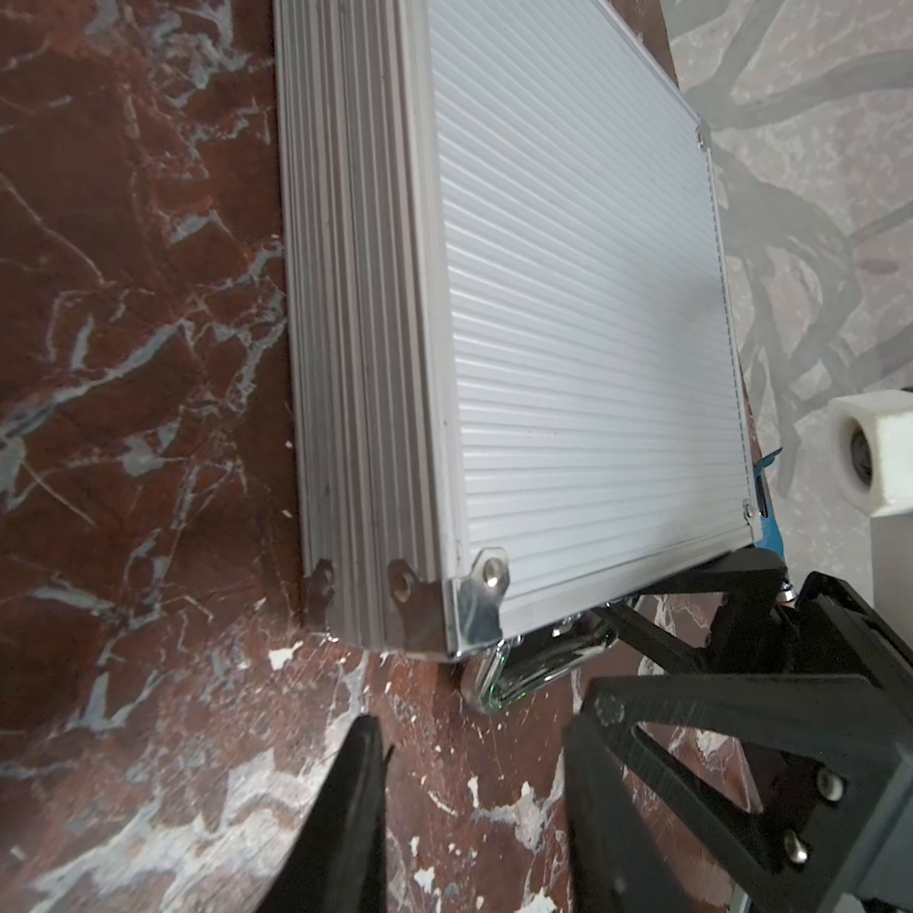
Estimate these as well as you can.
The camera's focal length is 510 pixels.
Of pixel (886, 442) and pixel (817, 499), pixel (886, 442) is higher.
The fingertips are 75 mm off the work surface.
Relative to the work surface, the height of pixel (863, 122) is 112 mm.
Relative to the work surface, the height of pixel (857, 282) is 89 mm.
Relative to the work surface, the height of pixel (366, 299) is 42 mm.
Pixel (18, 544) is 0 mm above the work surface.
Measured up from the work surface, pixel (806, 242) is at 57 mm.
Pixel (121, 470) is 0 mm above the work surface.
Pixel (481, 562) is 63 mm above the work surface.
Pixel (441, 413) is 61 mm above the work surface.
